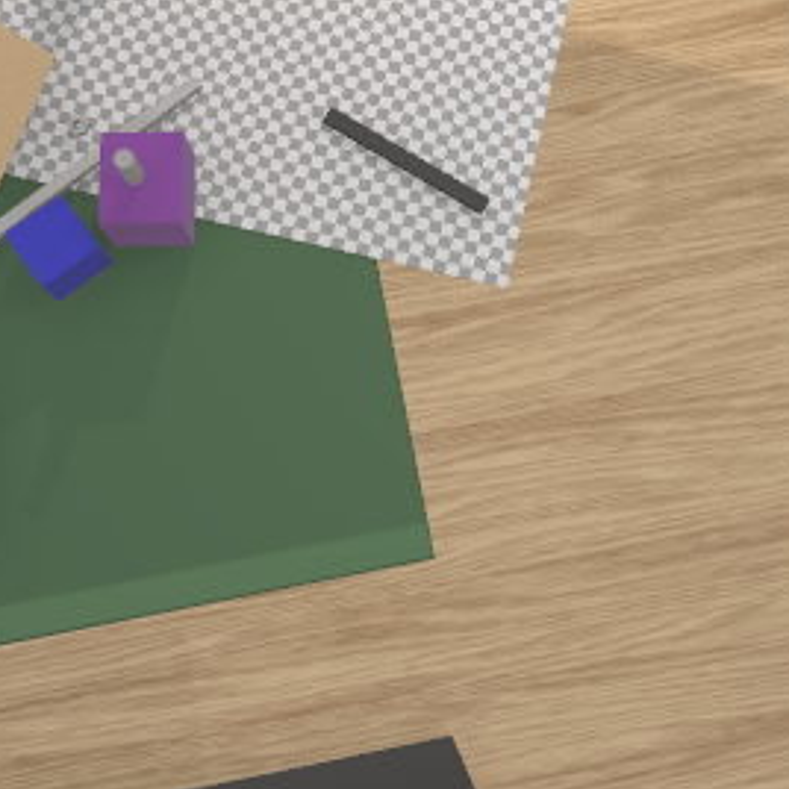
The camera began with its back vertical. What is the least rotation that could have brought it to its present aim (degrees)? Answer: 82
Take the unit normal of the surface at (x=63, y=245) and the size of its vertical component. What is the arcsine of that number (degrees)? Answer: 89
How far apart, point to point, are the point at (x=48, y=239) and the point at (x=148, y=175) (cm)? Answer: 8.1
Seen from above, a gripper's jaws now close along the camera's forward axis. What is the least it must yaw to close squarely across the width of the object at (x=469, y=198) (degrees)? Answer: 31
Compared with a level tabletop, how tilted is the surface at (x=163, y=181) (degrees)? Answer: 0
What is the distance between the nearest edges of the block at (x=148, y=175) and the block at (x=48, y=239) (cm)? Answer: 0.8
